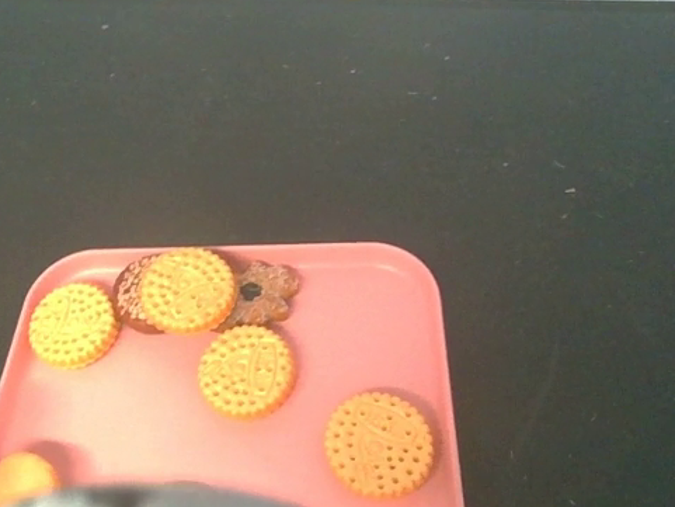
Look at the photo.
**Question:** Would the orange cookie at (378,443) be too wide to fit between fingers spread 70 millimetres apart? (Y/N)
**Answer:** N

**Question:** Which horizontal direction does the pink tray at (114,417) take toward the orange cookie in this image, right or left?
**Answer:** right

